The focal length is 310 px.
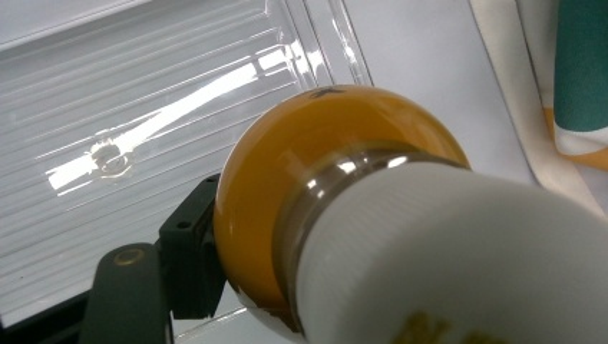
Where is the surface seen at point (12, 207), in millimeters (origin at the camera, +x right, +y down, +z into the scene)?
(-166, 20, 175)

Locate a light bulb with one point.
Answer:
(337,208)

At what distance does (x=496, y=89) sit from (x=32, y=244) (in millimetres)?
308

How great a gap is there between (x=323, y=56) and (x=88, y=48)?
0.13m

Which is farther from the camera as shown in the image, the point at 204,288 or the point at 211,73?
the point at 211,73

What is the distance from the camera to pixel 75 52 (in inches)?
6.74

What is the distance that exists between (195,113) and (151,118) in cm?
2.5

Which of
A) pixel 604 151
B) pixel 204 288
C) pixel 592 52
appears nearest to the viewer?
pixel 204 288

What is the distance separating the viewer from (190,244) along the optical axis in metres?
0.08

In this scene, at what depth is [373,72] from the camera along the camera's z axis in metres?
0.20

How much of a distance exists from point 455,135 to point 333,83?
9.2 centimetres

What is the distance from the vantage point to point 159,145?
0.18 meters

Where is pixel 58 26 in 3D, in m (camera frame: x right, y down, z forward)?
(-0.134, -0.080, 0.169)

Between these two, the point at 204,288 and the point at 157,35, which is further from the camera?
the point at 157,35

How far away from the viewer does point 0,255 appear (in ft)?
0.58

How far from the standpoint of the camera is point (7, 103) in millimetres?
169

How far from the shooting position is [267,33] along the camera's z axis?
0.18 m

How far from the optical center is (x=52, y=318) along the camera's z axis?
2.77 inches
